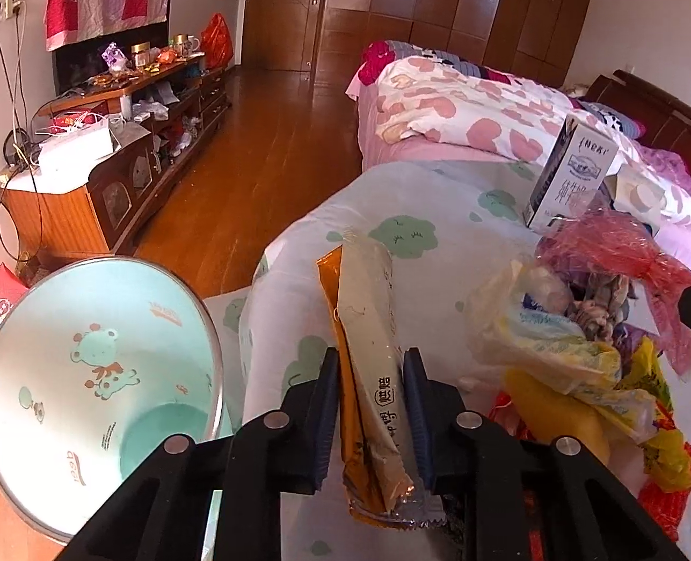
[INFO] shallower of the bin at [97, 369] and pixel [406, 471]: pixel [406, 471]
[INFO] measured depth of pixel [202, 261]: 42 in
